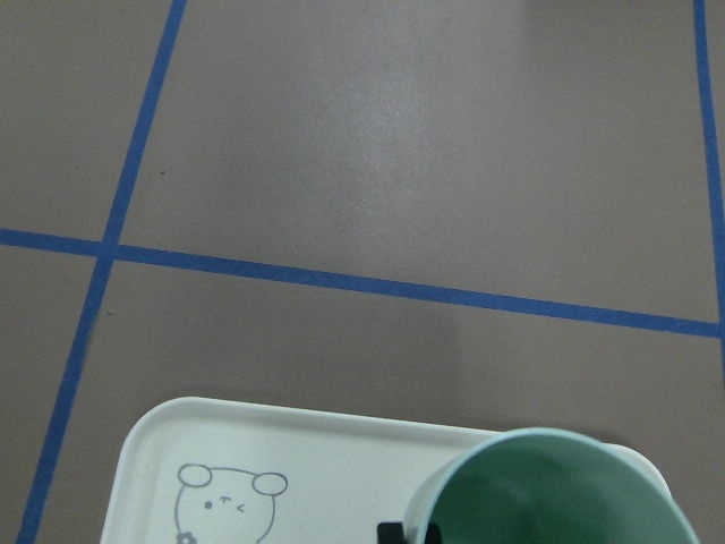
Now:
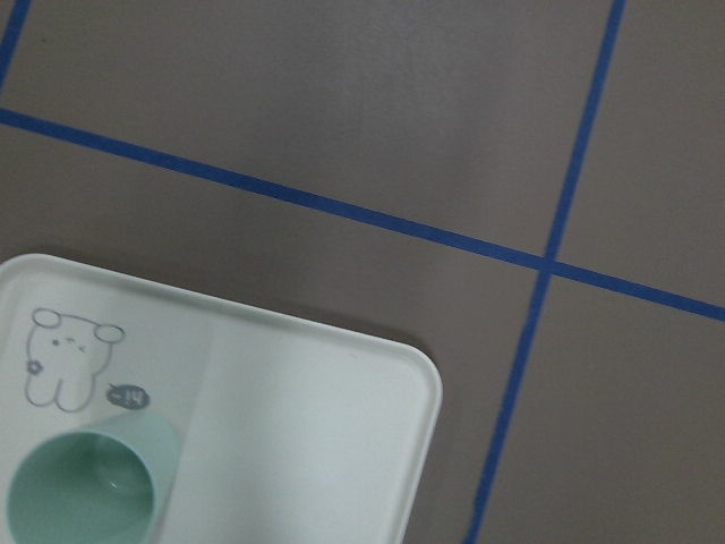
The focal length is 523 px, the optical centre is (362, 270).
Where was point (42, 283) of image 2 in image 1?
[187, 434]
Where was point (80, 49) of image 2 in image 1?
[205, 175]
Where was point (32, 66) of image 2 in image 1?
[156, 198]
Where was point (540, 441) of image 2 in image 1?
out of view
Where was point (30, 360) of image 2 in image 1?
[180, 534]
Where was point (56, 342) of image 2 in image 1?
[209, 505]
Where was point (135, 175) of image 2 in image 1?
[276, 295]
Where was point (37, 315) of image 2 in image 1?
[184, 473]
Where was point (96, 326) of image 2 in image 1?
[254, 477]
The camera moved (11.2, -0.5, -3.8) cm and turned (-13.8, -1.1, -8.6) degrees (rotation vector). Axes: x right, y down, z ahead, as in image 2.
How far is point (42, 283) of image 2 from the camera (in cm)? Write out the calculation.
In image 1: (187, 434)
Lens distortion: small
With the camera's turn undone = (187, 434) rotated by (13.8, 1.1, 8.6) degrees = (192, 277)
Parallax in x = 192 - 42 = 150 px
Pixels from centre = 192 - 362 = -170 px
Depth = (focal length × move right - pixels from centre × move ahead) / parallax = (523 × 11.2 - (-170) × (-3.8)) / 150 = (5857.6 - 646) / 150 = 5211.6 / 150 = 34.7 cm
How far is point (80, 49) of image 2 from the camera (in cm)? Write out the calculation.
In image 1: (205, 175)
Lens distortion: small
With the camera's turn undone = (205, 175) rotated by (13.8, 1.1, 8.6) degrees = (230, 13)
Parallax in x = 230 - 80 = 150 px
Pixels from centre = 230 - 362 = -132 px
Depth = (focal length × move right - pixels from centre × move ahead) / parallax = (523 × 11.2 - (-132) × (-3.8)) / 150 = (5857.6 - 501.6) / 150 = 5356 / 150 = 35.7 cm
